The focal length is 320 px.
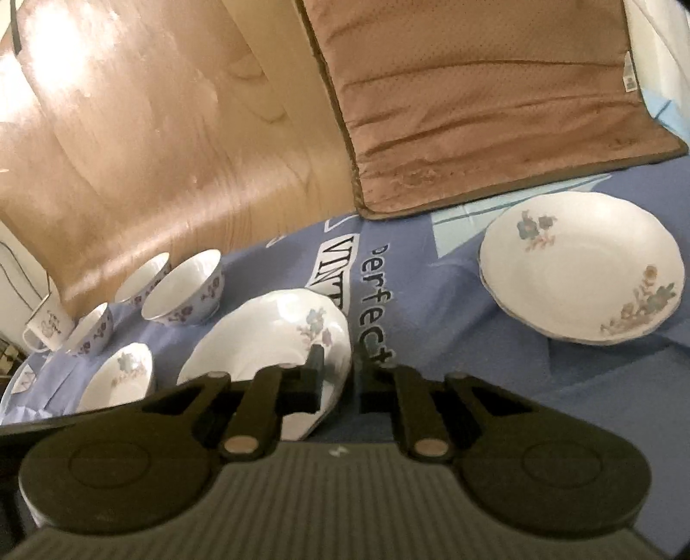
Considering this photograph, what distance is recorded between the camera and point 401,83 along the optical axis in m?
0.266

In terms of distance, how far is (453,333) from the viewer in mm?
147

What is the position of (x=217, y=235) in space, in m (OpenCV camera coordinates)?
(-0.151, -0.054, 0.390)

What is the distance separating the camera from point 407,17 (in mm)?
218

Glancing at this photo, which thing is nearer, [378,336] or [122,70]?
[378,336]

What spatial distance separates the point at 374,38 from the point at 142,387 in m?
0.370

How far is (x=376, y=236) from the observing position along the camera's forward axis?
0.830 ft

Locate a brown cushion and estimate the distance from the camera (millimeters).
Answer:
(483, 95), 256 millimeters

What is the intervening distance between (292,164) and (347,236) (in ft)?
0.439

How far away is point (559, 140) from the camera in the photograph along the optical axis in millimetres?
235

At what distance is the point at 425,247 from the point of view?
0.684 ft

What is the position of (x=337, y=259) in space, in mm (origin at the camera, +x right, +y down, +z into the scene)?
(1, -14, 249)

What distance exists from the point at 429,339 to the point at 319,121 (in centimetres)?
26.2

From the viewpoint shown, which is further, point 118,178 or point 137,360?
point 118,178

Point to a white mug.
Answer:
[45,325]

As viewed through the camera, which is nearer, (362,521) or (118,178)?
(362,521)

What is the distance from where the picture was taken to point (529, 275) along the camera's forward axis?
0.489ft

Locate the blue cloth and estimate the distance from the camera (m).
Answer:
(431, 310), 0.163 m

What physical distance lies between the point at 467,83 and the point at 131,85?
37.8cm

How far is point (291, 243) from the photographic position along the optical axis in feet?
0.999
